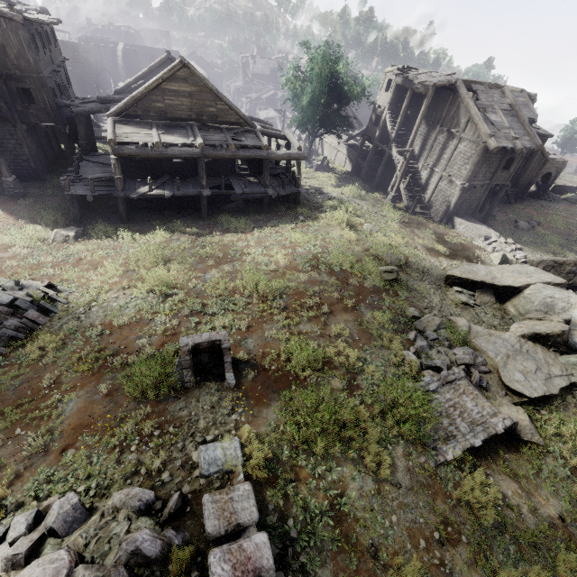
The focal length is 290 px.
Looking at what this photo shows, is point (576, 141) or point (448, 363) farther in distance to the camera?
point (576, 141)

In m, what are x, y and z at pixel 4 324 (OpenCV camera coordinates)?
(-9.40, 1.18, 9.56)

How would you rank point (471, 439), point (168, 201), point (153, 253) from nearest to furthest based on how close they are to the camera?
point (471, 439) → point (153, 253) → point (168, 201)

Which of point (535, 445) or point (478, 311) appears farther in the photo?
point (478, 311)

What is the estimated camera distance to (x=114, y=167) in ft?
51.2

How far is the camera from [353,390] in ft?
27.5

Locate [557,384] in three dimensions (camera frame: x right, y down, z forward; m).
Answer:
(9.53, 3.40, 10.22)

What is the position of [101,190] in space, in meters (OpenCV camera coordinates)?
(-10.48, -5.48, 16.16)

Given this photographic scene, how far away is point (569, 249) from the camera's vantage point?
23.9 metres

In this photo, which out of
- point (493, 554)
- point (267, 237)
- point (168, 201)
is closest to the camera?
point (493, 554)

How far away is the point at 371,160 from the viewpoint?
29.3 m

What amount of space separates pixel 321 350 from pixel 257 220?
12.5m

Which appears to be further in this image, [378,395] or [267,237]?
[267,237]

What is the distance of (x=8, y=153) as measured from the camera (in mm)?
19328

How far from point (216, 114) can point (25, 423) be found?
59.6ft

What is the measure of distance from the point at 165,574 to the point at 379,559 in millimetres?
3731

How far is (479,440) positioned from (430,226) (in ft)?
62.8

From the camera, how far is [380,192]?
92.0 feet

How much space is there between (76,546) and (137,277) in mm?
9844

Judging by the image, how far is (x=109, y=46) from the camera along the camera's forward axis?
42.2 metres

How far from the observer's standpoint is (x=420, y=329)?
11.4 meters

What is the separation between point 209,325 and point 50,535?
6212 mm

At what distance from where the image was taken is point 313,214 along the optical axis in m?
19.6
